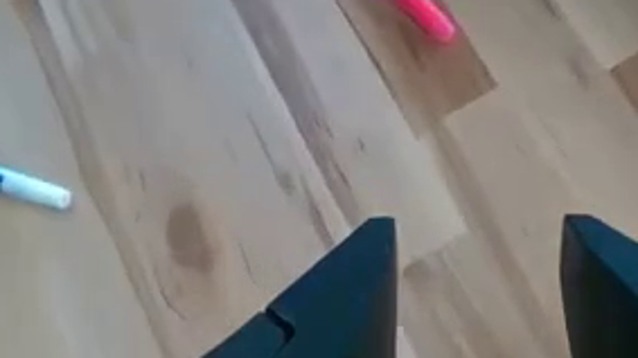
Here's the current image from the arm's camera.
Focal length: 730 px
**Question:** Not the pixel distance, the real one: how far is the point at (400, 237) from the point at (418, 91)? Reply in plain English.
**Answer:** distance from the point at (400, 237) to the point at (418, 91) is roughly 0.067 metres

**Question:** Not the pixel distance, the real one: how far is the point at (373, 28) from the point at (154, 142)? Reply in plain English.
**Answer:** distance from the point at (373, 28) to the point at (154, 142) is roughly 0.115 metres

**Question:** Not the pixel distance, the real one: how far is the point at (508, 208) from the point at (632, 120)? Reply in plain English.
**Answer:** distance from the point at (508, 208) to the point at (632, 120) is roughly 0.066 metres

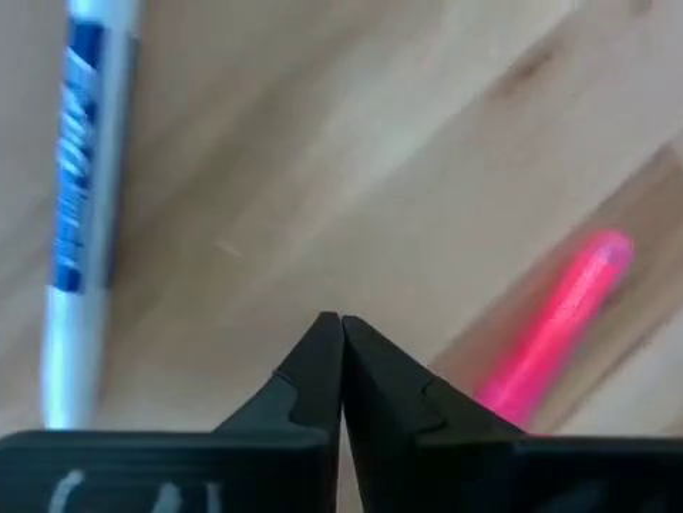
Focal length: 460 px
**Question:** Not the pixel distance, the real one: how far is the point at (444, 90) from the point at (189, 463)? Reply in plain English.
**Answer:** distance from the point at (444, 90) to the point at (189, 463) is roughly 0.090 metres

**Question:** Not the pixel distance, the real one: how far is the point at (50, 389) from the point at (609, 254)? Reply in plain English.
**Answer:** distance from the point at (50, 389) to the point at (609, 254) is roughly 0.133 metres

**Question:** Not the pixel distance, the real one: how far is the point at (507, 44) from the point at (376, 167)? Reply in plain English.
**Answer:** distance from the point at (507, 44) to the point at (376, 167) is roughly 0.041 metres

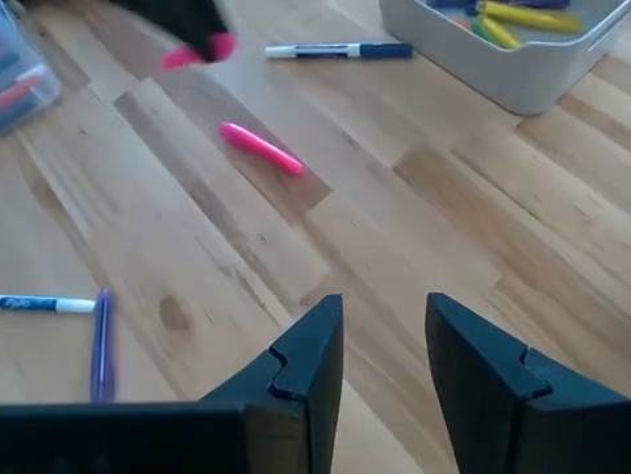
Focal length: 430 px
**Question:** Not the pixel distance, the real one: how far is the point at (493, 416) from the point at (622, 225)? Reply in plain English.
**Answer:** distance from the point at (493, 416) to the point at (622, 225) is roughly 0.288 metres

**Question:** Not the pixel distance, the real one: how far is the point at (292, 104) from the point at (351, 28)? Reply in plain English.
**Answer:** distance from the point at (292, 104) to the point at (351, 28) is roughly 0.100 metres

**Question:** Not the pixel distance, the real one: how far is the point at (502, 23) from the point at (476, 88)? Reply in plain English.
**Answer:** distance from the point at (502, 23) to the point at (476, 88) is roughly 0.075 metres

